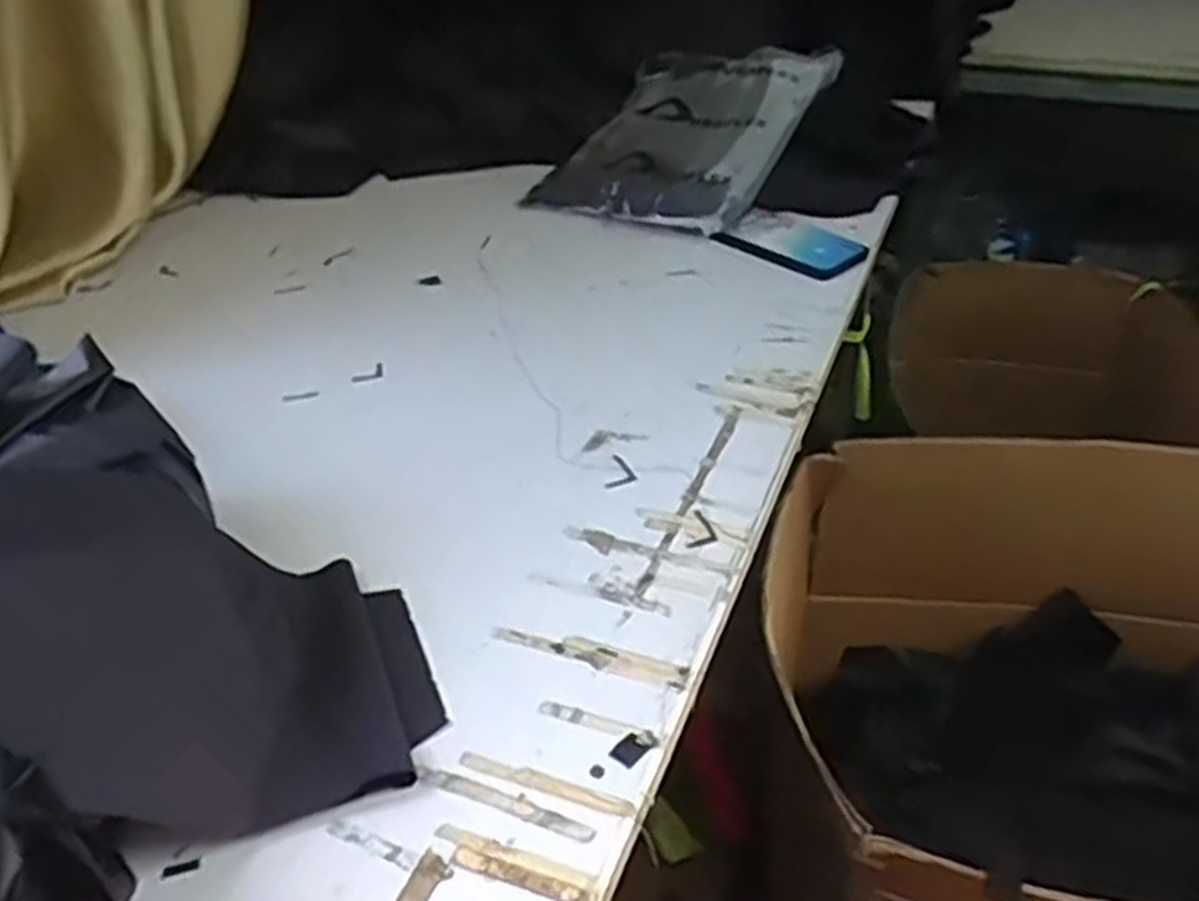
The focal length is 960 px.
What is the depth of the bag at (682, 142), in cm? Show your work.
Opposite edges: (522, 203), (841, 53)
True size ≈ 41.2 cm
Size in the image = √((841 - 522)² + (203 - 53)²) = 353 px
Distance from the camera = focal length × true size / size in the image = 960 × 41.2 / 353 = 112.0 cm
